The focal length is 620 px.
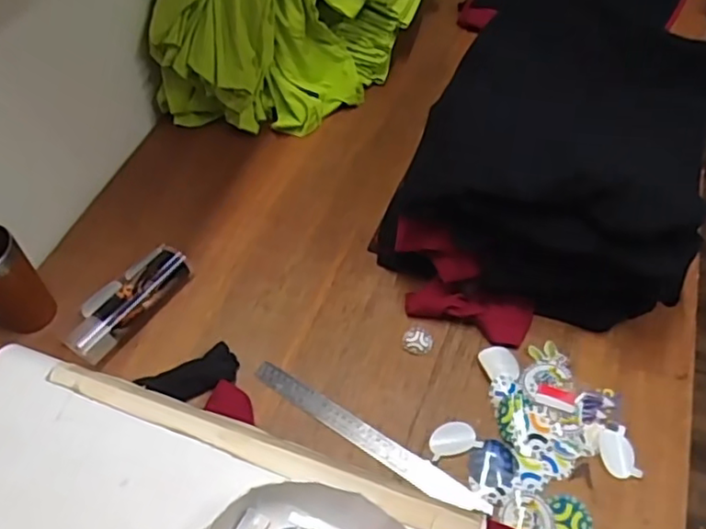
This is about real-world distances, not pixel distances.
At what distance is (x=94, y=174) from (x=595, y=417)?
87.4 cm

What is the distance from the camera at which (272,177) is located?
3.340ft

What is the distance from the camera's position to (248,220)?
0.964m

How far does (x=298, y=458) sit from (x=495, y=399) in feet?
0.941

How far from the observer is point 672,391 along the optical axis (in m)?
0.743

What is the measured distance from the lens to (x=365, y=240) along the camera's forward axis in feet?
2.992

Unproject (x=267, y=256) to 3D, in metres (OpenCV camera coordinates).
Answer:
(-0.126, -0.011, 0.917)

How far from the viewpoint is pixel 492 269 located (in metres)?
0.764

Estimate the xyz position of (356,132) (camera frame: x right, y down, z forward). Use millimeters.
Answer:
(6, -228, 1075)

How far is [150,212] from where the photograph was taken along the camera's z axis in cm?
98.4

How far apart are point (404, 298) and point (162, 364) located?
32.6cm

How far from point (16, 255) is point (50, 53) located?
356 millimetres

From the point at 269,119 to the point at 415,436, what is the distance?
0.607m

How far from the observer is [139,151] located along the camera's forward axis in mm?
1082

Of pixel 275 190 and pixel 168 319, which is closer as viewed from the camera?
pixel 168 319

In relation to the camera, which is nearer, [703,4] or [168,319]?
[168,319]

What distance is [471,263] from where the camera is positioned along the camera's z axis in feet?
2.518

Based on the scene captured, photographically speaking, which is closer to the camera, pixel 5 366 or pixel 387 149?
pixel 5 366

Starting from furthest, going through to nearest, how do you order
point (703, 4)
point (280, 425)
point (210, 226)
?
point (703, 4) > point (210, 226) > point (280, 425)

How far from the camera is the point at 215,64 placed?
3.181 feet

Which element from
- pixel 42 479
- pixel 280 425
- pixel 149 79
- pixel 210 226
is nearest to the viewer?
pixel 42 479

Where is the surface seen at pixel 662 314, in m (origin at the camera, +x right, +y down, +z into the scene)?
(0.389, 0.063, 0.775)

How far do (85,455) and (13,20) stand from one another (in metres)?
0.685
